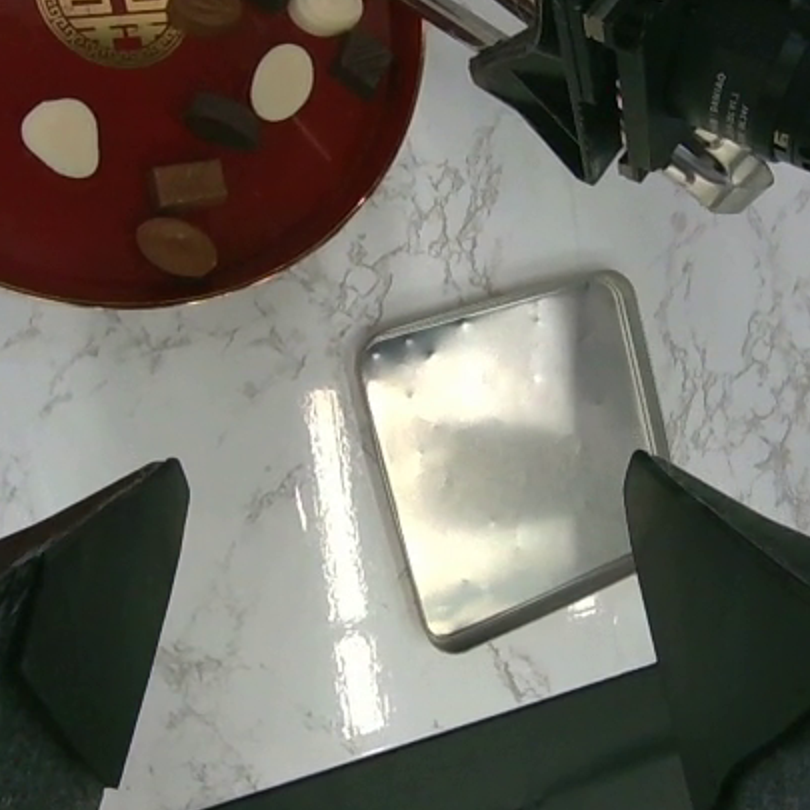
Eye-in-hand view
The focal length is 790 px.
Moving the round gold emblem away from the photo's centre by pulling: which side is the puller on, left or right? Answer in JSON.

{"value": "left"}

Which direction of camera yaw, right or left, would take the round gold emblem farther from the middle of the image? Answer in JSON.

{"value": "right"}

